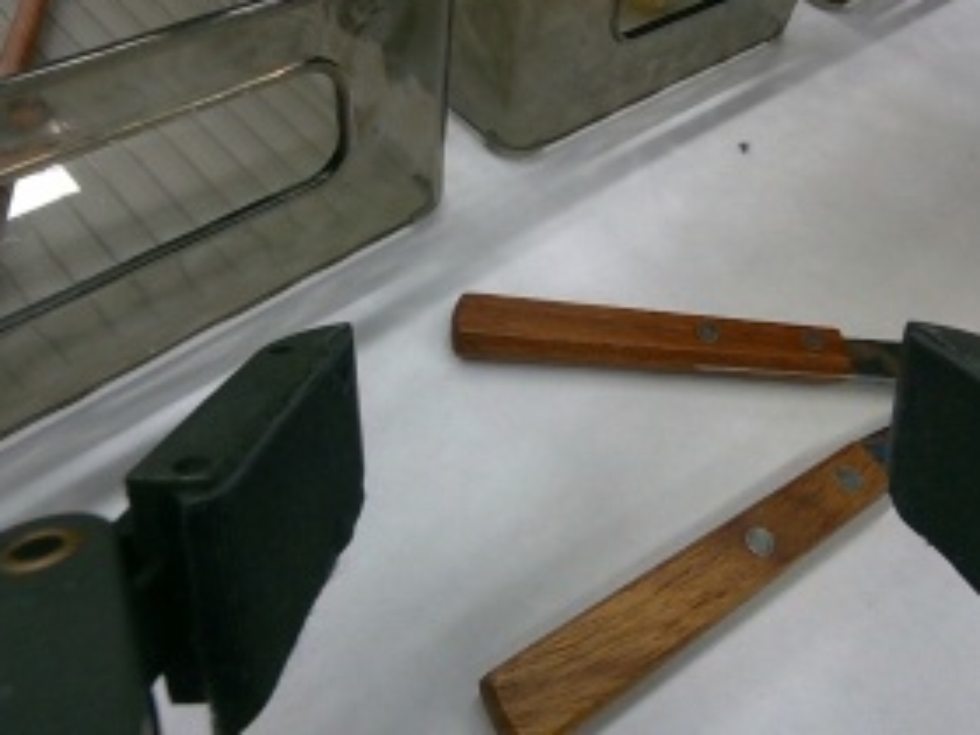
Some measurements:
### Hey, how wide's the handle located at (509, 327) in inches? Format: JSON
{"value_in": 0.6}

### The handle located at (509, 327) — how long is it in inches? Format: JSON
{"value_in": 3.8}

### Work out which of the handle located at (509, 327) and the fork is closer to the camera. Format: JSON
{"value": "fork"}

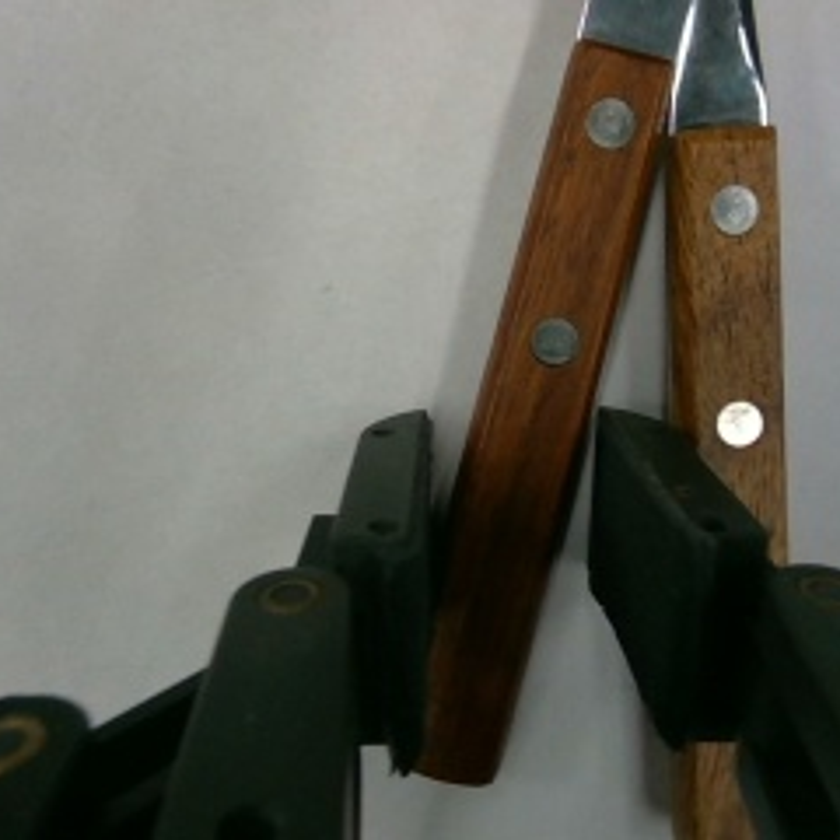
### Hey, how wide's the riveted brown wooden handle located at (593, 187) in inches? Format: JSON
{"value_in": 0.6}

### The riveted brown wooden handle located at (593, 187) — how long is it in inches? Format: JSON
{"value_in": 4.0}

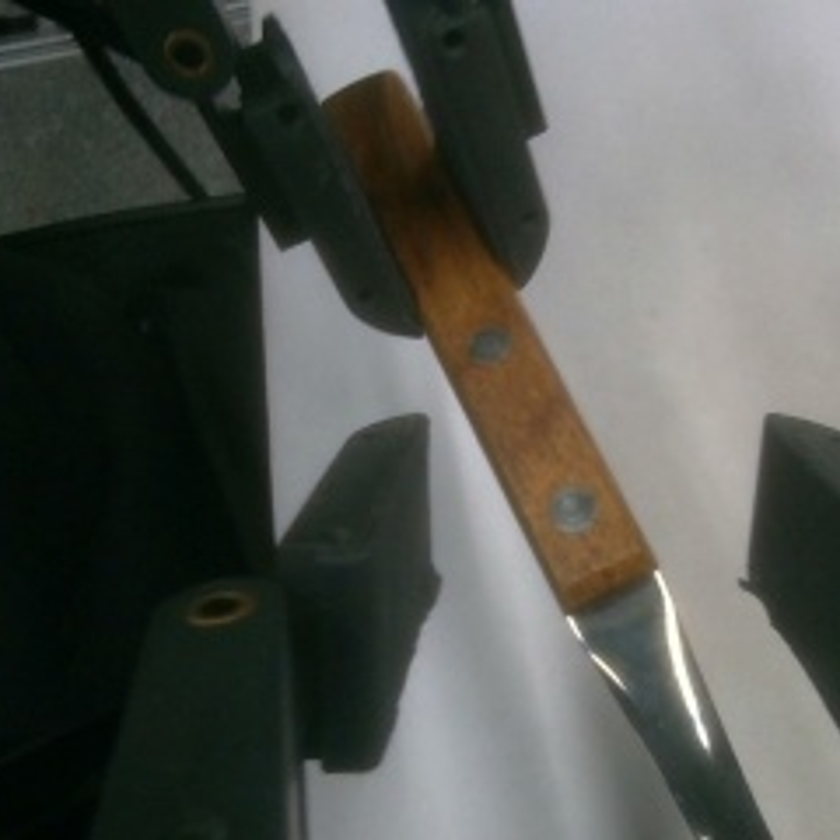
### Hey, how wide's the wooden handle in inches? Format: JSON
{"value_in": 0.5}

